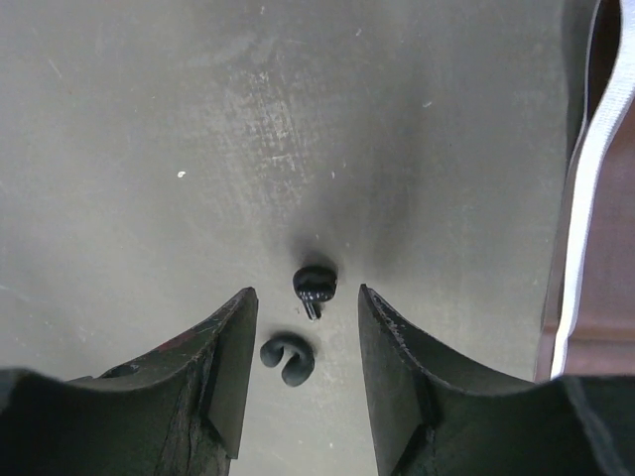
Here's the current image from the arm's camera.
Give me the depth of point <505, 24>.
3.9 inches
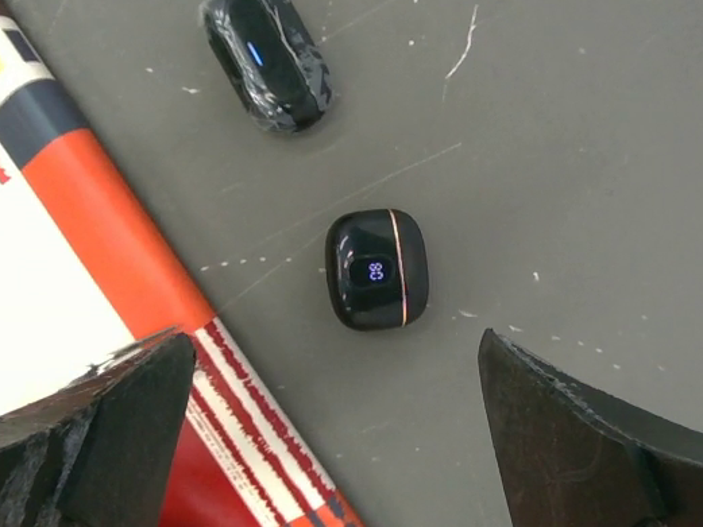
Give me the depth of point <481, 202>.
10.3 inches
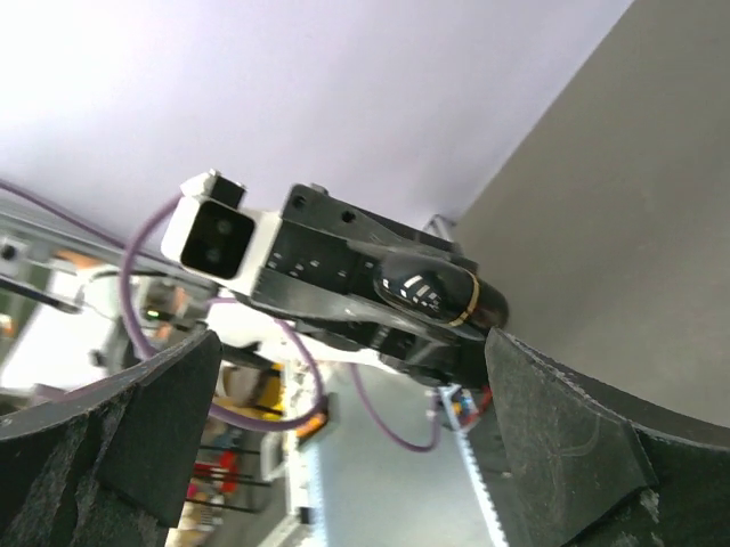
Give me the depth of point <468, 373>.
20.5 inches
